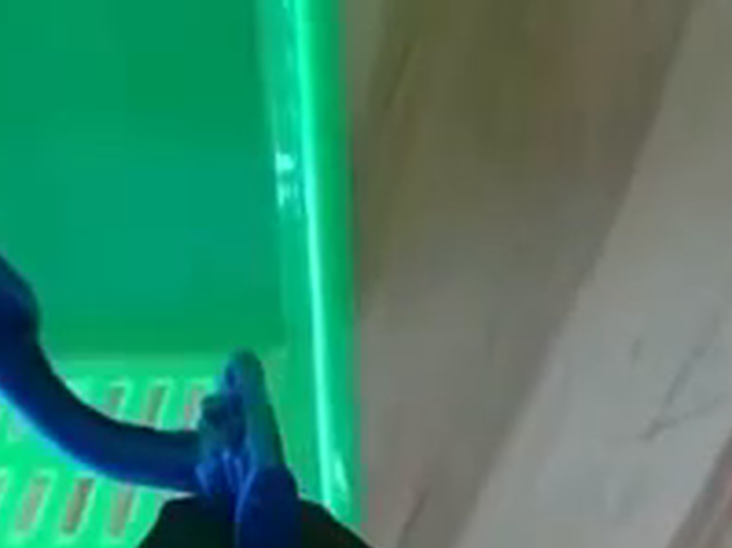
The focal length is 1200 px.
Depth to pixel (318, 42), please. around 5 inches
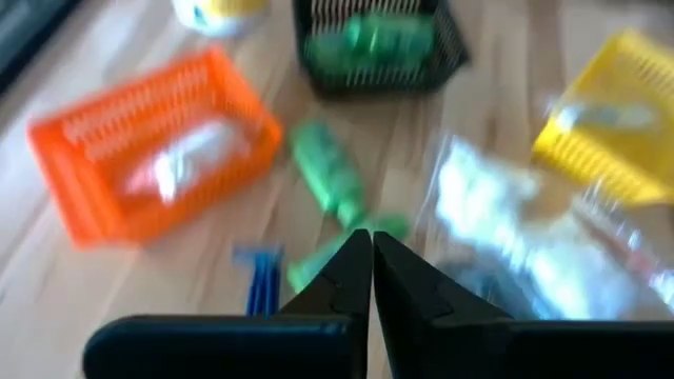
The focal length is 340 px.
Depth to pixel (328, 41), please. around 13 inches
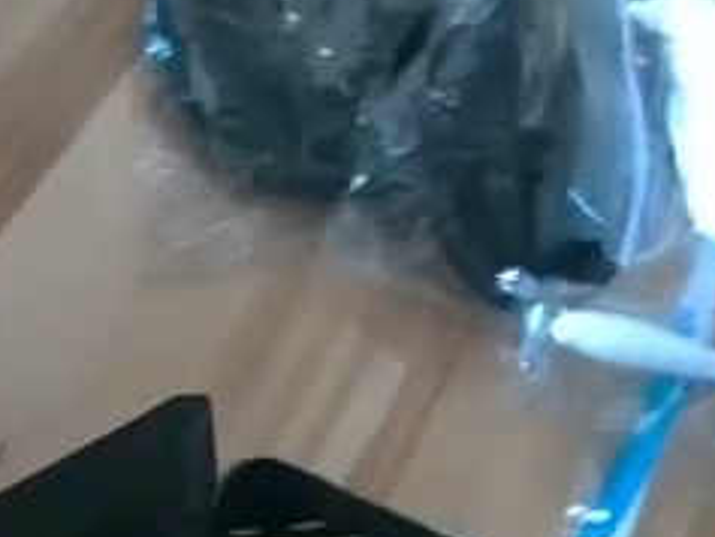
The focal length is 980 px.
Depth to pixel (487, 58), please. around 9 inches
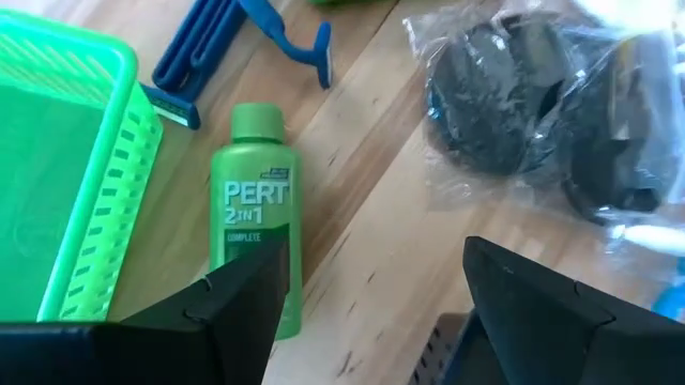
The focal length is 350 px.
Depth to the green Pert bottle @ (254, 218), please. around 6 inches
